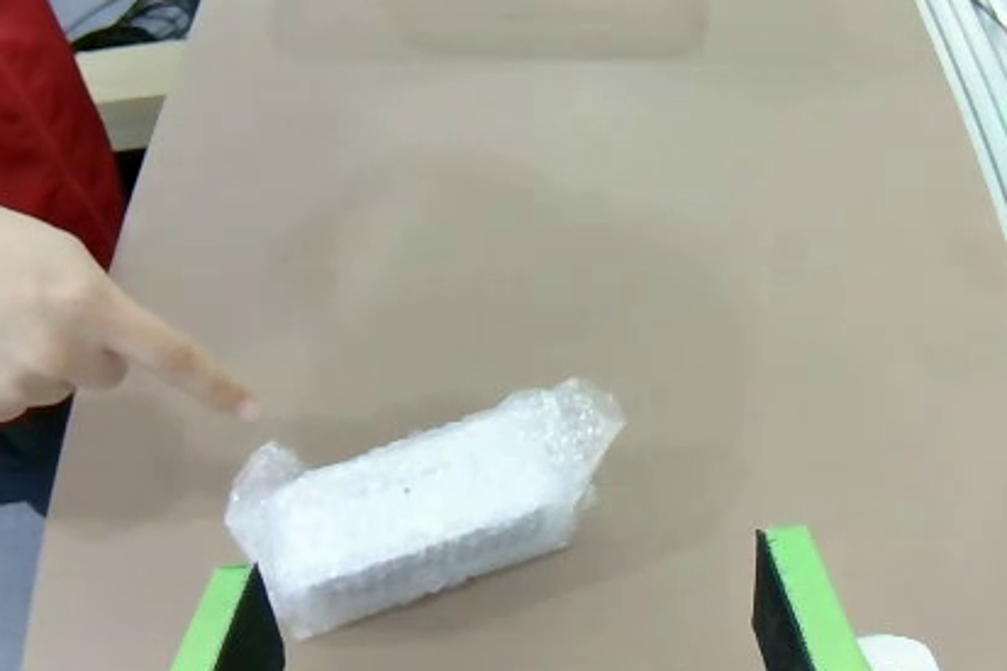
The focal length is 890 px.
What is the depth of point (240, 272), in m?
0.542
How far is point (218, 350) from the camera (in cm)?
51.5
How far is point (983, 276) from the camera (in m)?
0.519
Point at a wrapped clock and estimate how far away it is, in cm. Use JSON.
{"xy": [425, 511], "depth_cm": 37.9}
